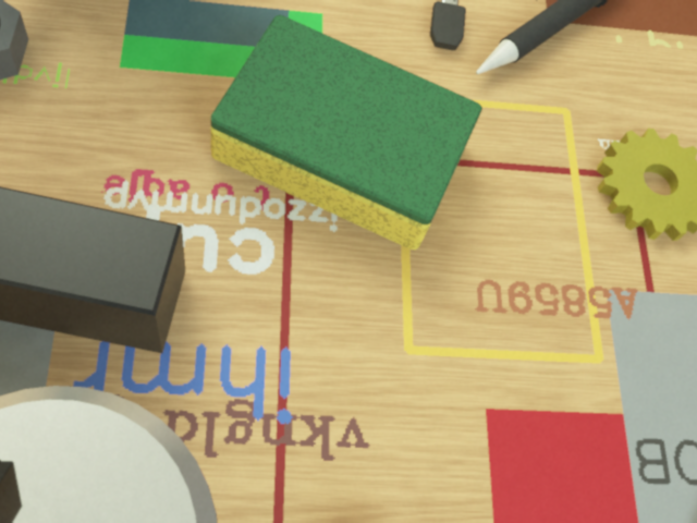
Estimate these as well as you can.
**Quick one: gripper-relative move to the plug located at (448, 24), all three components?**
right by 1.5in / up by 0.9in / forward by 12.0in

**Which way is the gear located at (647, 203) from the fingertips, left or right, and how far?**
right by 4.7in

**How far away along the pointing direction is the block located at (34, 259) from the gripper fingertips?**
approximately 6.3in

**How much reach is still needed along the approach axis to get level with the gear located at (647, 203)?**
approximately 9.9in

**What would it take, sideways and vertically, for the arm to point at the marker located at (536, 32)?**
right by 3.0in / up by 0.7in

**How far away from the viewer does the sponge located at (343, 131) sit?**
approximately 12.4in

